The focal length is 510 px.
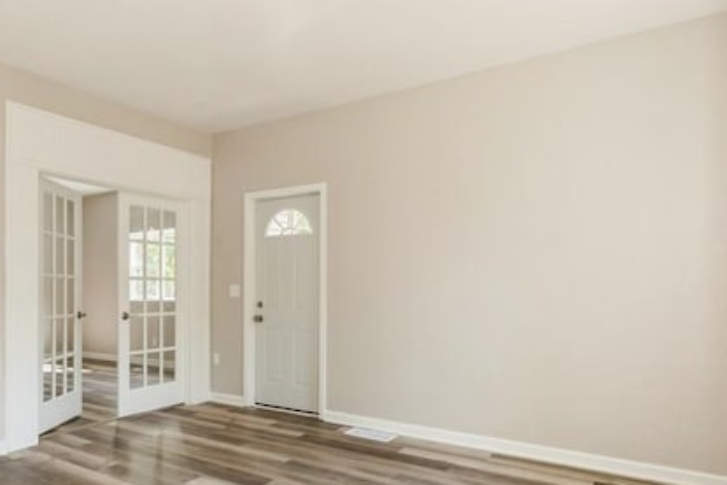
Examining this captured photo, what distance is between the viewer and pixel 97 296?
765 centimetres

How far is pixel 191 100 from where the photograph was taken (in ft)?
13.9

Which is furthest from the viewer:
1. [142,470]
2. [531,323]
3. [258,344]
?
[258,344]

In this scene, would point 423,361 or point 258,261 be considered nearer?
point 423,361

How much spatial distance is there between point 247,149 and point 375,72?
1.64m

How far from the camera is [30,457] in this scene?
3.08 metres

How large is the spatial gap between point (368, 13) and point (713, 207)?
2258mm

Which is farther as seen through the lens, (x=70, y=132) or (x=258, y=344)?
(x=258, y=344)

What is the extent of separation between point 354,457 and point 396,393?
2.51ft

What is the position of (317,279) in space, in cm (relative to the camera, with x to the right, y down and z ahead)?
(-42, 34, 450)

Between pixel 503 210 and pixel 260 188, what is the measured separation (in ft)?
7.42

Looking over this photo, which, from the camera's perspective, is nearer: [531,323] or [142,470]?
[142,470]

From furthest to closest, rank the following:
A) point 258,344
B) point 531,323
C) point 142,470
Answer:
point 258,344 > point 531,323 > point 142,470

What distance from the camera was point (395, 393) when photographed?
4.01 meters

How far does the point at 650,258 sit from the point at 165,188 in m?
3.83

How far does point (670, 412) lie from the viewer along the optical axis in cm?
315

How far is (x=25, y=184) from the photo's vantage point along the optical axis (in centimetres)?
344

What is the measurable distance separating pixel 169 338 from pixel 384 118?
2.87m

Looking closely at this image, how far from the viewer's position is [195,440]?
3.61 m

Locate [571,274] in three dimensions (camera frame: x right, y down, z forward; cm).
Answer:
(134, 23, 349)

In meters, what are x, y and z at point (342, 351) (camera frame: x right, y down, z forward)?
(-0.19, 0.94, 4.26)

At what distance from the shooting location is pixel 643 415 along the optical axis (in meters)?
3.21

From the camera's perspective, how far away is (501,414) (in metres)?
3.60
